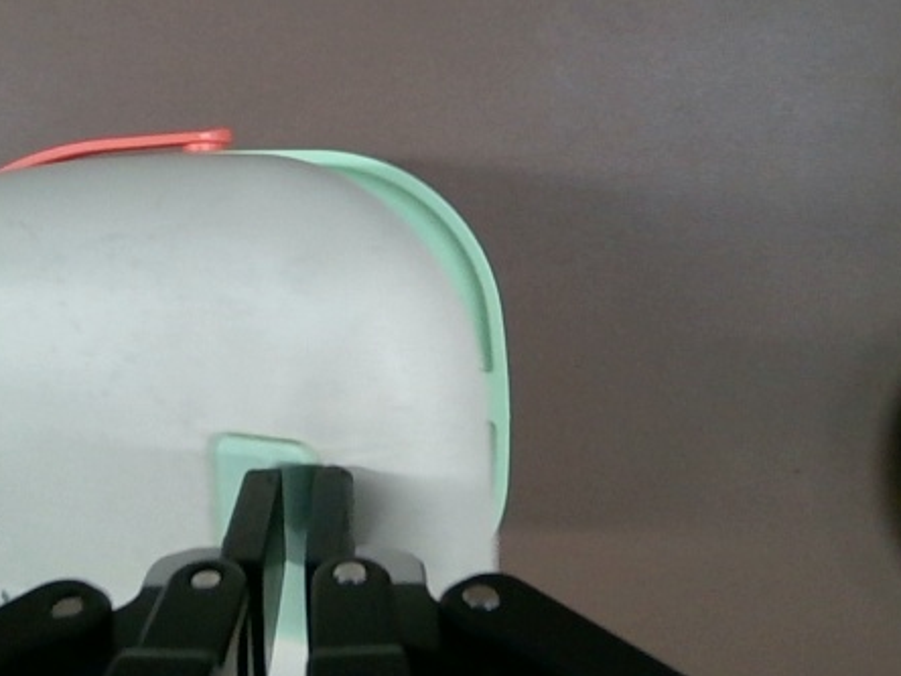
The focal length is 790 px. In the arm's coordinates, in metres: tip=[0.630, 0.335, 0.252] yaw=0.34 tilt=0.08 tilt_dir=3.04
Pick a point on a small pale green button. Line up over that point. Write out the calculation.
Small pale green button: at (274, 447)
Spot straight below the gripper: (373, 283)
Gap right in the picture ≈ -0.007 m
Gap up in the picture ≈ 0.008 m (measured in the arm's xy plane; from this camera angle, the point appears below the landing spot)
Picture right, in the arm's axes = (cos(yaw), sin(yaw)) = (cos(0.34), sin(0.34)) = (0.943, 0.333)
Picture up, in the arm's axes = (-sin(yaw), cos(yaw)) = (-0.333, 0.943)
Move = gap right × picture right + gap up × picture up = -0.007 × (0.943, 0.333) + 0.008 × (-0.333, 0.943) = (-0.009, 0.005) m
Goal = tip + move = (0.630, 0.335) + (-0.009, 0.005) = (0.621, 0.340) m
Length of the move = √((-0.009)² + 0.005²) = 0.010 m
Lined up already (within 0.02 m)? 0.010 < 0.02, so yes
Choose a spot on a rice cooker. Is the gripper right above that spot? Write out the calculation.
Rice cooker: at (183, 346)
Spot straight below the gripper: (373, 283)
Gap right in the picture ≈ -0.027 m
Gap up in the picture ≈ 0.028 m (measured in the arm's xy plane; from this camera angle, the point appears below the landing spot)
Picture right, in the arm's axes = (cos(yaw), sin(yaw)) = (cos(0.34), sin(0.34)) = (0.943, 0.333)
Picture up, in the arm's axes = (-sin(yaw), cos(yaw)) = (-0.333, 0.943)
Move = gap right × picture right + gap up × picture up = -0.027 × (0.943, 0.333) + 0.028 × (-0.333, 0.943) = (-0.035, 0.017) m
Goal = tip + move = (0.630, 0.335) + (-0.035, 0.017) = (0.595, 0.352) m
Length of the move = √((-0.035)² + 0.017²) = 0.039 m
Lined up (within 0.02 m)? 0.039 ≥ 0.02, so no
